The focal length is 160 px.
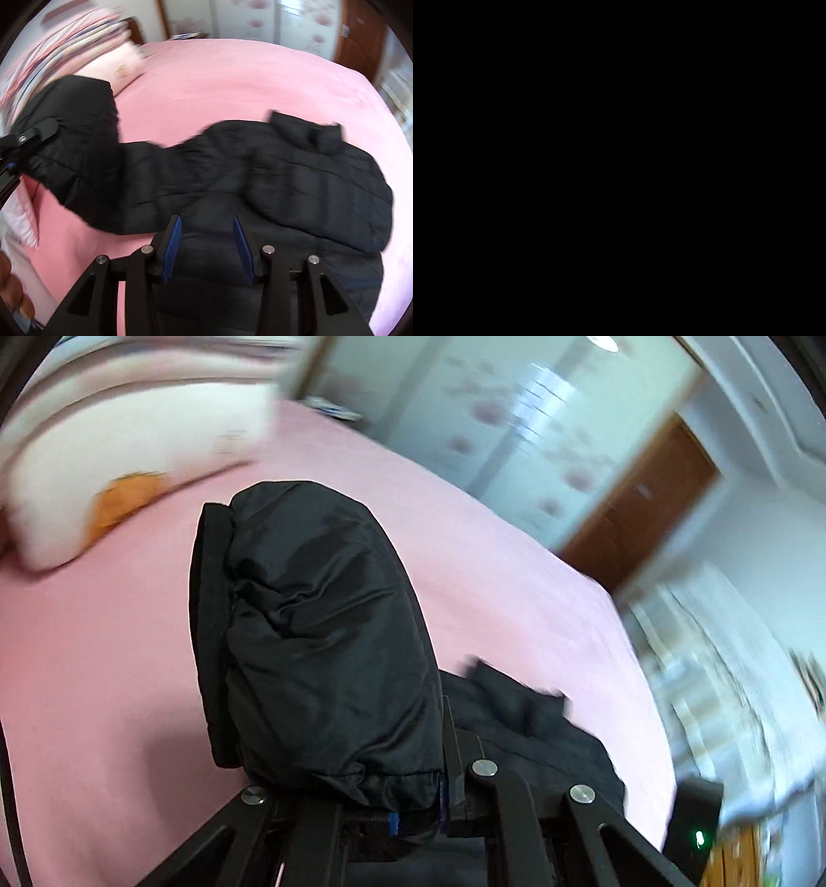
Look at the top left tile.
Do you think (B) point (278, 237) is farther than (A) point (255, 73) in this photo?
No

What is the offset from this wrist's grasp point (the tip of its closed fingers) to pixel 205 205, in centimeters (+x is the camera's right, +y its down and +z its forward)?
(-0.2, 0.7, 12.0)

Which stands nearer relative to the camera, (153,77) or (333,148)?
(333,148)

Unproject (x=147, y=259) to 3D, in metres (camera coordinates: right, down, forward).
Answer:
(-0.030, 0.041, 0.069)

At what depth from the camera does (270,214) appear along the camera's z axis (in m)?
0.23

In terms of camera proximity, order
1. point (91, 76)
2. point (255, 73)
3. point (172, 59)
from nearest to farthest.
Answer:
point (91, 76) < point (255, 73) < point (172, 59)

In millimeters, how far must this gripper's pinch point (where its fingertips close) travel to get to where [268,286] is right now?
82

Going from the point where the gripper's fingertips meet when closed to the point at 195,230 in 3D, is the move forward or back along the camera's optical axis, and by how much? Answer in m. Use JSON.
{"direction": "forward", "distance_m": 0.104}

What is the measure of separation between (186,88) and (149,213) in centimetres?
46.4

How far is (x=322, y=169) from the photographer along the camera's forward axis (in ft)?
0.84

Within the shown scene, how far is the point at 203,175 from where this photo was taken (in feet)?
0.92

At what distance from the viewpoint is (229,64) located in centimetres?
59.8

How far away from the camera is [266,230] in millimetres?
220

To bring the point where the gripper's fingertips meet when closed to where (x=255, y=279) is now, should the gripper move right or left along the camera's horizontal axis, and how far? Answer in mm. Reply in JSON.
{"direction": "right", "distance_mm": 23}

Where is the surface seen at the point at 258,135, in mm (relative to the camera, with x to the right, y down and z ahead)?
(109, -90, 311)

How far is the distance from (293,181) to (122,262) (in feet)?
0.88

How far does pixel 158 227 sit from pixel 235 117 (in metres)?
0.32

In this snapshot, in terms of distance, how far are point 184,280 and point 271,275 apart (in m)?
0.19

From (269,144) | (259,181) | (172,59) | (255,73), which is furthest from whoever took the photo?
(172,59)

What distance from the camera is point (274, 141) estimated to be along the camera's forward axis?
0.31 m

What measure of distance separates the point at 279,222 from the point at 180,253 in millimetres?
160

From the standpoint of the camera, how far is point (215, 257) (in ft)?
0.69

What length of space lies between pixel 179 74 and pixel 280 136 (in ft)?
1.74

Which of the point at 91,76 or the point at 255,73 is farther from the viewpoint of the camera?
the point at 255,73

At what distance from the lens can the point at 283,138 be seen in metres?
0.31

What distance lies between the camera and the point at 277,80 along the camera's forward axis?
493mm

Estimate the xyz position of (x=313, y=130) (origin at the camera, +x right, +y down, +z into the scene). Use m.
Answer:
(0.256, -0.114, 0.302)
